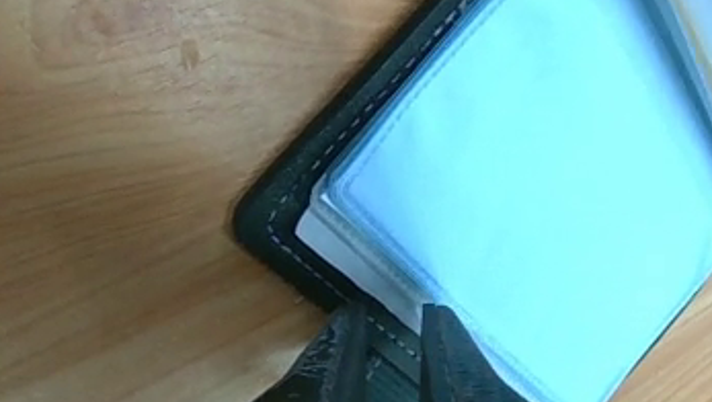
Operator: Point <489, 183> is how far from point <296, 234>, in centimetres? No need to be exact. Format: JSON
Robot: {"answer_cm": 4}
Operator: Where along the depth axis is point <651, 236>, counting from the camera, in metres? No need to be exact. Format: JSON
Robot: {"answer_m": 0.18}
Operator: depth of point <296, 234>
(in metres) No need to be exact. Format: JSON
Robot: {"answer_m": 0.13}
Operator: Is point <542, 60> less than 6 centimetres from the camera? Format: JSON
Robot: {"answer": false}
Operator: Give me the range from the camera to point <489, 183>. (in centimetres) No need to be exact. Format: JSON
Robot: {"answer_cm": 15}
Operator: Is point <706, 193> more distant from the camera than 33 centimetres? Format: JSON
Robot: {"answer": false}
